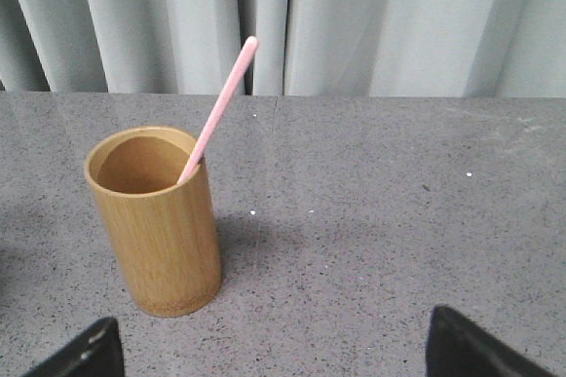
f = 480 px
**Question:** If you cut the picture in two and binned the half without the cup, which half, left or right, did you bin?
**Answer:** Right

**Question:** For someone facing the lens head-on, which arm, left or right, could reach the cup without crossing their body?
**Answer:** Right

